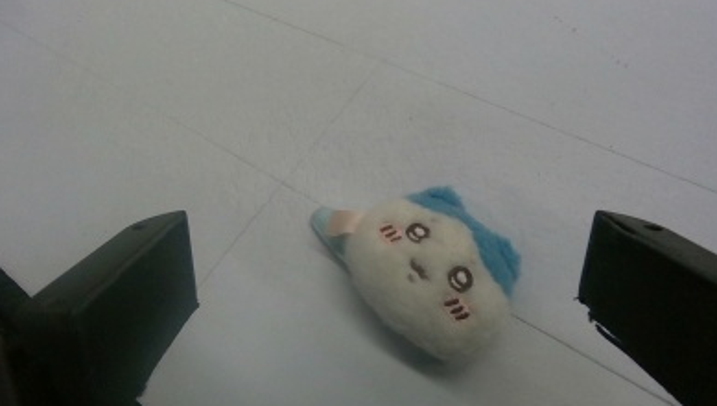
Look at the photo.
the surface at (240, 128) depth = 8.5 inches
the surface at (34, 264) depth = 7.5 inches
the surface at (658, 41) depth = 8.6 inches
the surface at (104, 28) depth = 10.5 inches
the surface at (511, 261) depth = 5.8 inches
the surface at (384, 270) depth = 5.5 inches
